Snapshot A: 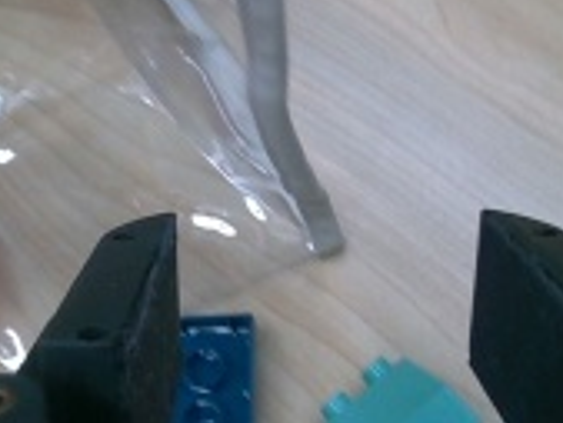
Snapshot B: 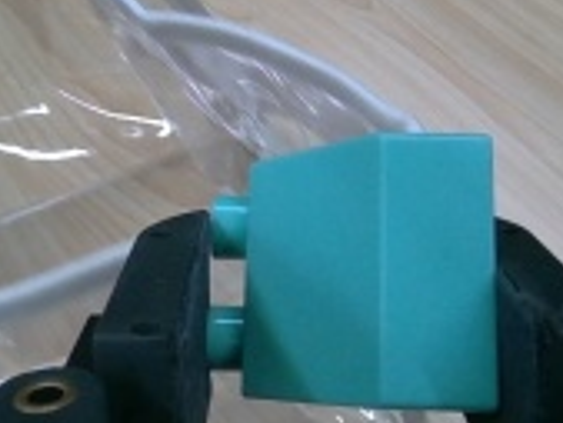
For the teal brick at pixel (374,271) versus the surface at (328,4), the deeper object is the surface at (328,4).
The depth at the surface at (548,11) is 450 millimetres.
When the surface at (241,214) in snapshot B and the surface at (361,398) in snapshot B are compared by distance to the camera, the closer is the surface at (361,398) in snapshot B.
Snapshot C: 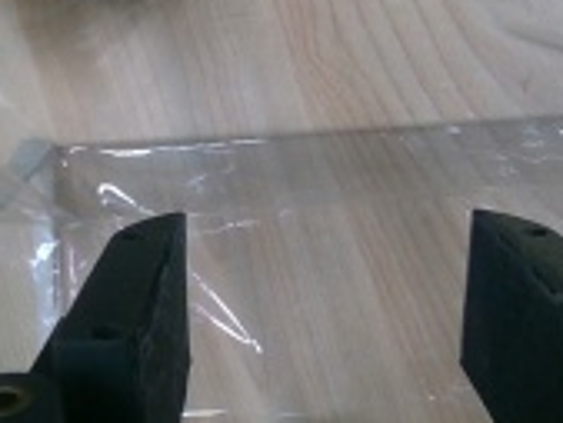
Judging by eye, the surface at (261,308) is 256 millimetres from the camera.
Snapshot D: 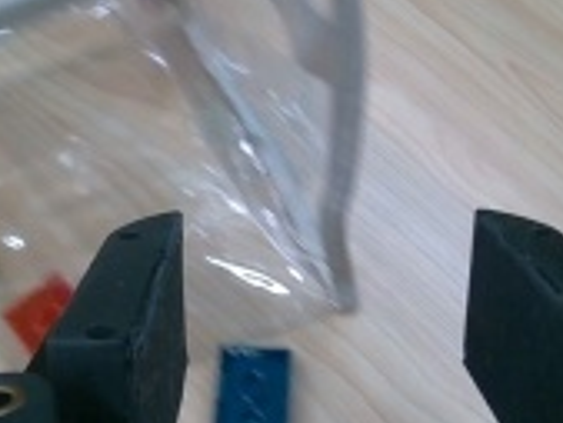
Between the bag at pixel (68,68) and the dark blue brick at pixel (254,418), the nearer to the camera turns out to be the dark blue brick.
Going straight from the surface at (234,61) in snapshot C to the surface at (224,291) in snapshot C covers 83 millimetres.
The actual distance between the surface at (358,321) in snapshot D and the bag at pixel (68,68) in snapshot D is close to 218 millimetres.
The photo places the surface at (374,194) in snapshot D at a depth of 363 millimetres.
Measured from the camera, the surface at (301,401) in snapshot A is 223 millimetres away.
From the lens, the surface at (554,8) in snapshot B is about 450 millimetres away.
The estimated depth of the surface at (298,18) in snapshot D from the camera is 211 millimetres.
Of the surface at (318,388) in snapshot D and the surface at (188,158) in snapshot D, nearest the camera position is the surface at (318,388) in snapshot D.
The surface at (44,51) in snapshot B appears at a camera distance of 470 millimetres.
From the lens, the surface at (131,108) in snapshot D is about 393 millimetres away.
